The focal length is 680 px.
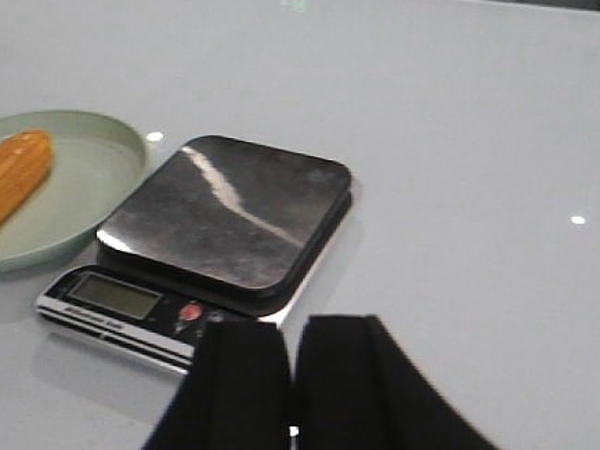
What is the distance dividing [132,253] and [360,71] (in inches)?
14.28

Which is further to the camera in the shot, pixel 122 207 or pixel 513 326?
pixel 122 207

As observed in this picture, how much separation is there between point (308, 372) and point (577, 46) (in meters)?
0.719

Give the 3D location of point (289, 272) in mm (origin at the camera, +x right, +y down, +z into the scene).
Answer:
(-6, 28, 408)

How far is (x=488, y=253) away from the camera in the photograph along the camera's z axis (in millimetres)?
474

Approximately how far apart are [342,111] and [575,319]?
0.291m

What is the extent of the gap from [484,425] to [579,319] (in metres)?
0.104

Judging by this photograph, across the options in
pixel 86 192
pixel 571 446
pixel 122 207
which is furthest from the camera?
pixel 86 192

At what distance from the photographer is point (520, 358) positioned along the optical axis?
15.91 inches

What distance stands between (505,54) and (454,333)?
40.0cm

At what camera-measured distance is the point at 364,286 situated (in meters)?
0.450

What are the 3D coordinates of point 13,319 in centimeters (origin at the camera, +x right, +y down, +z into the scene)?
(-18.3, 6.0, 43.4)

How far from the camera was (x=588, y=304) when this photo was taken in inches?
17.17

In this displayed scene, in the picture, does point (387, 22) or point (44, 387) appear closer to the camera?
point (44, 387)

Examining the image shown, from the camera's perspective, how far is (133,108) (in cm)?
64.4

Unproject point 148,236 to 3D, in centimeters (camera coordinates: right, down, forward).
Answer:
(-9.7, 0.8, 43.4)

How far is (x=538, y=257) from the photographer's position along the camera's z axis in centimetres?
46.9

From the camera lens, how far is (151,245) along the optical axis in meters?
0.428

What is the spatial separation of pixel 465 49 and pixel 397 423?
0.697 metres

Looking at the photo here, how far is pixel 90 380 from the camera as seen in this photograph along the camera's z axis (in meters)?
0.396

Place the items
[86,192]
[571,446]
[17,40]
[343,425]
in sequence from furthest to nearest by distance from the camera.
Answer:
[17,40] → [86,192] → [571,446] → [343,425]

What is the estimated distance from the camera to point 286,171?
1.591 ft

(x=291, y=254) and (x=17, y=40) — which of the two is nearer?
(x=291, y=254)
